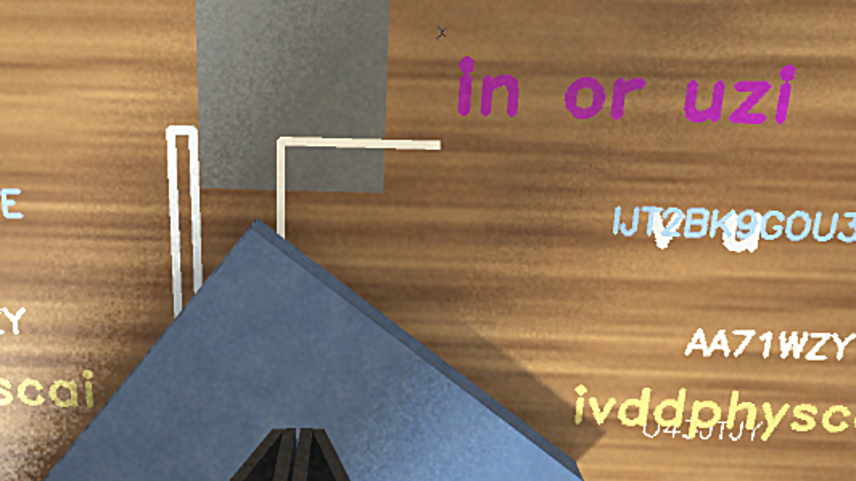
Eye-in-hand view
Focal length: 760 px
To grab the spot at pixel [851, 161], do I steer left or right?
Right.
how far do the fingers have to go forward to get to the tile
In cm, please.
About 5.3 cm.
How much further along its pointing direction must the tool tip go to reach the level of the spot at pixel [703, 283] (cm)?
About 5.9 cm.
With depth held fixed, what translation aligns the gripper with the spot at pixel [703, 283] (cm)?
Right by 8.6 cm and up by 0.8 cm.
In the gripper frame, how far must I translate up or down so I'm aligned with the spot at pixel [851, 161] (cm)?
Up by 3.6 cm.
